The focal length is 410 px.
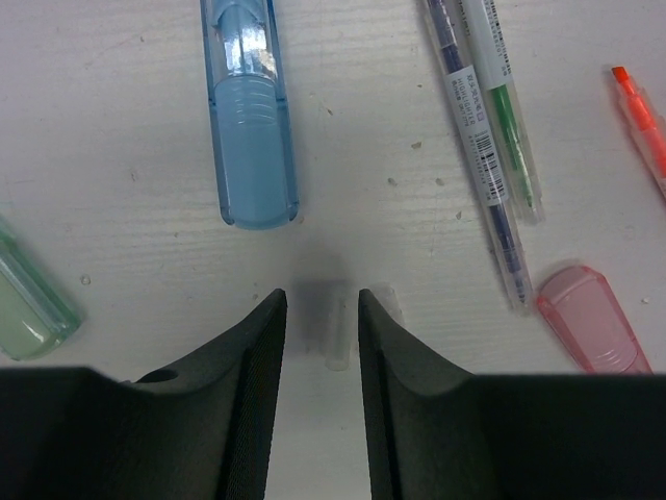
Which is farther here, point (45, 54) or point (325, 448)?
point (325, 448)

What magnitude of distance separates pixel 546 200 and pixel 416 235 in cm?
5.2

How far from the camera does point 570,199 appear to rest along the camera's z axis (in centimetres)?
15.5

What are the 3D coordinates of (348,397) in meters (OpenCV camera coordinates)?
(0.004, 0.063, 0.178)

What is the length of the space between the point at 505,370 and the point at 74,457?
17.7 centimetres

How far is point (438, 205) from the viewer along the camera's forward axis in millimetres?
153

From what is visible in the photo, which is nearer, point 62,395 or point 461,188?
point 62,395

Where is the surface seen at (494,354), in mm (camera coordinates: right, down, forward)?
(67, 44, 175)

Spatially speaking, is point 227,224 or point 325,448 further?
point 325,448

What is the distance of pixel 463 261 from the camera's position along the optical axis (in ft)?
0.53

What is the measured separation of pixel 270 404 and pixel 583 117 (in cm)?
14.4

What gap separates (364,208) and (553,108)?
76mm

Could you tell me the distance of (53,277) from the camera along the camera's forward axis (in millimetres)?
153

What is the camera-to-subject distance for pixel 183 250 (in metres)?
0.15

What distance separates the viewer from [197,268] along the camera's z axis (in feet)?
0.51

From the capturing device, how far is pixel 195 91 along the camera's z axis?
0.14 metres

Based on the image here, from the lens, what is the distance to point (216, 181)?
5.71 inches

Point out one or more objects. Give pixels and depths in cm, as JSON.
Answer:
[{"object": "green cap", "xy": [26, 306], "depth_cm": 14.5}, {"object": "dark pen", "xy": [481, 147], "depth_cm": 14.2}, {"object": "green pen", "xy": [508, 115], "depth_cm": 14.0}, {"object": "orange pen", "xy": [642, 120], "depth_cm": 14.3}, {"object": "blue cap", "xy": [250, 125], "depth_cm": 12.7}, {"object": "pink cap", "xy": [591, 319], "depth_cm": 16.3}]
